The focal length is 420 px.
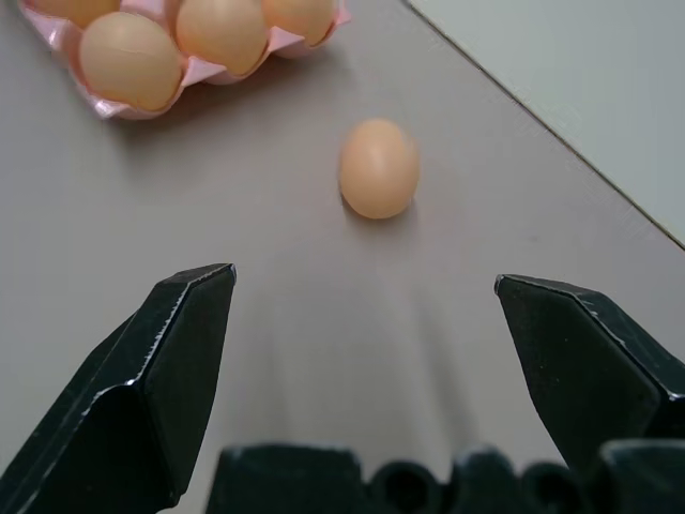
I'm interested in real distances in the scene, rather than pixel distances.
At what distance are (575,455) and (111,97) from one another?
0.680 feet

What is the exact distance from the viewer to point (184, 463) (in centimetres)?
6.7

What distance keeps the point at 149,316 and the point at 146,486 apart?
0.025 m

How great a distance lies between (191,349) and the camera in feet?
0.232

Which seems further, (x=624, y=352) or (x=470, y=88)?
(x=470, y=88)

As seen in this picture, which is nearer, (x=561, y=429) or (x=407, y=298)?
(x=561, y=429)

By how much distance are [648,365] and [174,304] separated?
7.2 centimetres

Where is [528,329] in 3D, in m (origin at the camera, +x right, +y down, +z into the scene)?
(0.040, 0.015, 0.088)

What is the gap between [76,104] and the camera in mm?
204

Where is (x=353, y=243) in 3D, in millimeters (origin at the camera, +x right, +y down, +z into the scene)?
(8, -6, 204)

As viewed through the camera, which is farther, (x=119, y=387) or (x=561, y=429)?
(x=561, y=429)

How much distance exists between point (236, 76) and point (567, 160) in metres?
0.209

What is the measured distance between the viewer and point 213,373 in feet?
0.274

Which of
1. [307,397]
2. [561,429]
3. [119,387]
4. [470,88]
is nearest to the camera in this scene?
[119,387]

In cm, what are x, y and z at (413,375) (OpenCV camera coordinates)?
(3.3, 5.1, 18.1)

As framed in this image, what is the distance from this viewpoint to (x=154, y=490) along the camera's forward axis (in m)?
0.064

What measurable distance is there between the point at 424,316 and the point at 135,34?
0.178 metres

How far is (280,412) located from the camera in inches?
6.30

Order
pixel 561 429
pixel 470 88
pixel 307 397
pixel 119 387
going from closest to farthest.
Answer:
pixel 119 387 < pixel 561 429 < pixel 307 397 < pixel 470 88

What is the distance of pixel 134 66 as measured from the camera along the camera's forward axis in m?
0.180

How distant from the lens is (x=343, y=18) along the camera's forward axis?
0.235 metres

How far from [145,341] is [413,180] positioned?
0.553 ft

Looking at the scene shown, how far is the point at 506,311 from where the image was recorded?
0.321ft
